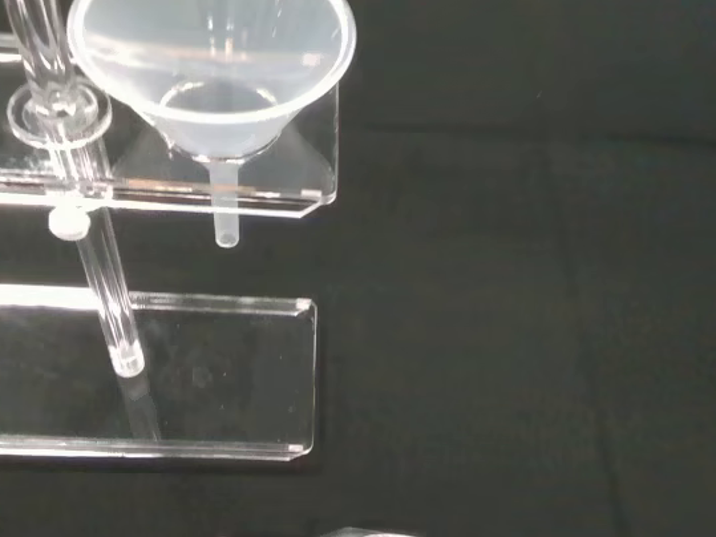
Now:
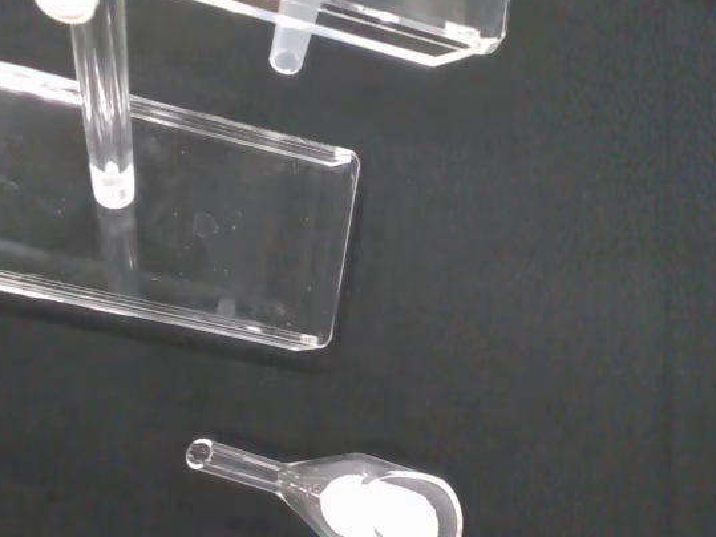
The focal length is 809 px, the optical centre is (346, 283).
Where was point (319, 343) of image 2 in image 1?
[304, 450]
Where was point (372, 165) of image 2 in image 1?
[328, 308]
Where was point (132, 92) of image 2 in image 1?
[132, 288]
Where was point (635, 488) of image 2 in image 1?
[587, 523]
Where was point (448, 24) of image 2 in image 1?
[303, 191]
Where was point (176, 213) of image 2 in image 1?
[178, 372]
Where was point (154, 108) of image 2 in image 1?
[153, 298]
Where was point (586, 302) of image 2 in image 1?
[518, 381]
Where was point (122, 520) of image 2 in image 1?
out of view
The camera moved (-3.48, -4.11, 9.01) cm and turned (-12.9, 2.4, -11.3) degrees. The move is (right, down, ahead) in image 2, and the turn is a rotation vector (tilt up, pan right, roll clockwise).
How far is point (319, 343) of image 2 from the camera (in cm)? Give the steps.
Match in image 1: (304, 450)
Lens distortion: small
With the camera's turn undone = (304, 450) rotated by (12.9, -2.4, 11.3) degrees = (257, 252)
Parallax in y = 252 - 343 = -91 px
Pixels from centre = 252 - 283 = -31 px
Depth = (focal length * move down - pixels from centre * move ahead) / parallax = (809 * (-4.11) - (-31) * 9.01) / (-91) = (-3324.99 - (-279.31)) / (-91) = -3045.68 / (-91) = 33.5 cm
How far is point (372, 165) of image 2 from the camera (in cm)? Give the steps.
Match in image 1: (328, 308)
Lens distortion: small
With the camera's turn undone = (328, 308) rotated by (12.9, -2.4, 11.3) degrees = (307, 117)
Parallax in x = 307 - 372 = -65 px
Pixels from centre = 307 - 346 = -39 px
Depth = (focal length * move right - pixels from centre * move ahead) / parallax = (809 * (-3.48) - (-39) * 9.01) / (-65) = (-2815.32 - (-351.39)) / (-65) = -2463.93 / (-65) = 37.9 cm
